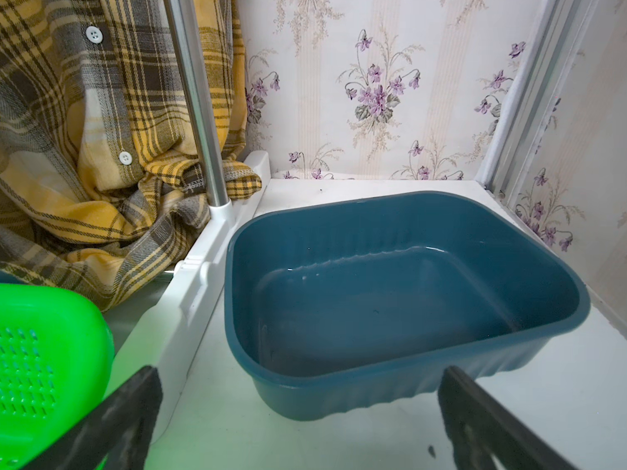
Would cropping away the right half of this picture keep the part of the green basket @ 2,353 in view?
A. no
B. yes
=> B.
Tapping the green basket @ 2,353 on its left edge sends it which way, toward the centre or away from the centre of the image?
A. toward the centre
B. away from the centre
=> A.
